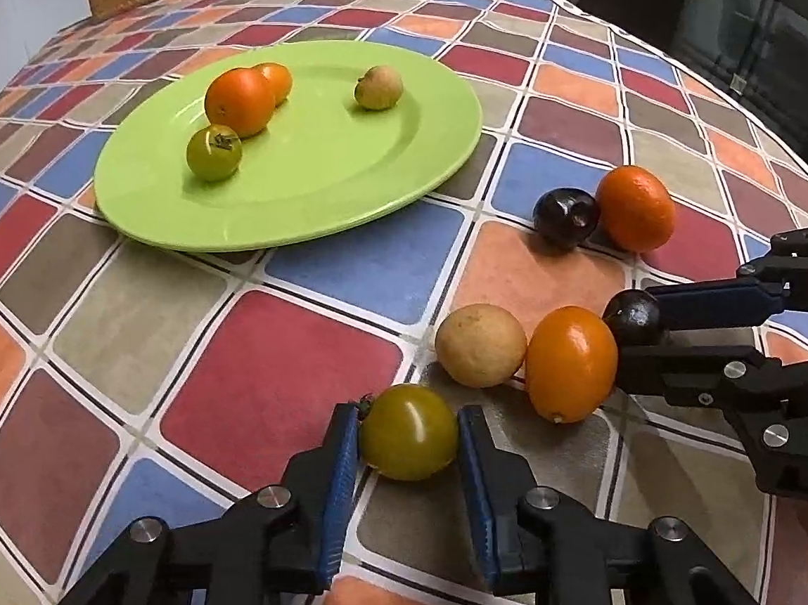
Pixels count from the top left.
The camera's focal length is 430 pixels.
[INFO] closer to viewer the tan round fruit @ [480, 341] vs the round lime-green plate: the tan round fruit
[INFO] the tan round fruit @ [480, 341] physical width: 2.8 cm
